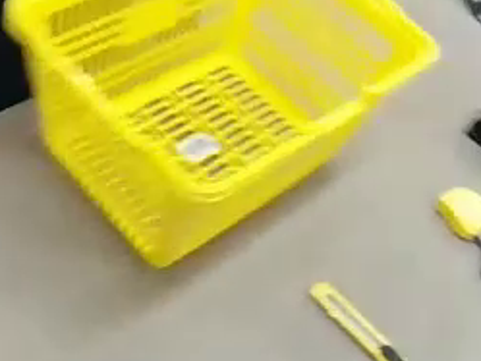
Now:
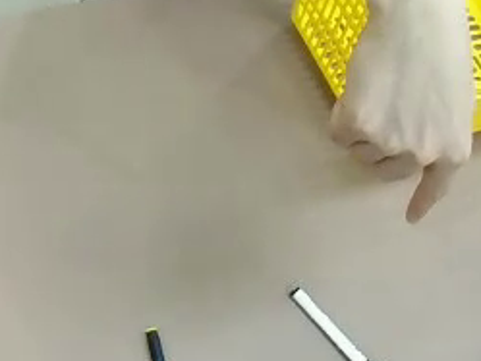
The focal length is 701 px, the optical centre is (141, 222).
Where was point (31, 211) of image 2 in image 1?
out of view
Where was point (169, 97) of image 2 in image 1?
out of view
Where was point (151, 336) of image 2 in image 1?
out of view
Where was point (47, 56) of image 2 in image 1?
out of view
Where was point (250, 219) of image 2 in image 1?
out of view
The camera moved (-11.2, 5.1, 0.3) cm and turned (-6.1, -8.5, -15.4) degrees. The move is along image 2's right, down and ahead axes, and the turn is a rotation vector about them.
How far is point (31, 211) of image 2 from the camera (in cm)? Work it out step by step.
Same point in image 1: out of view, so can't triangulate
Depth ~ 58.3 cm
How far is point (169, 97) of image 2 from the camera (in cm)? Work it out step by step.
Same point in image 1: out of view, so can't triangulate
Depth ~ 65.2 cm
